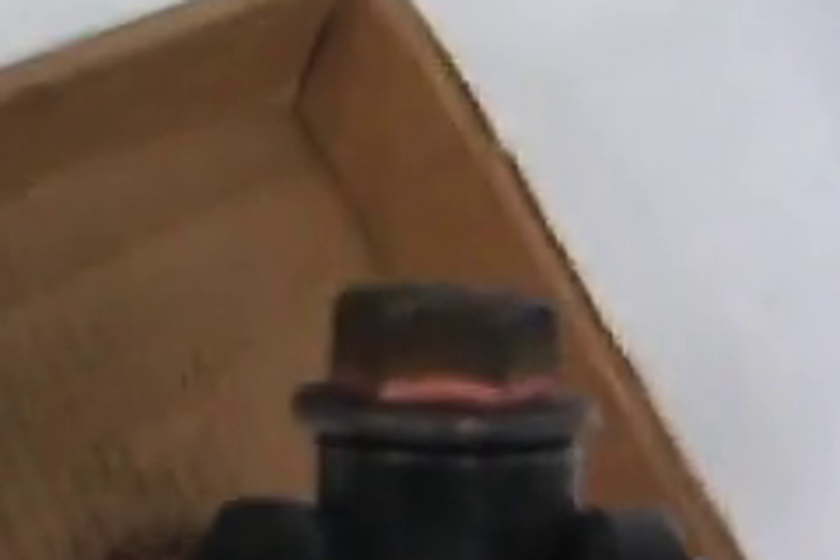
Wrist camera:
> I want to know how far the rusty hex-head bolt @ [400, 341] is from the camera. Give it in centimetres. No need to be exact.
11
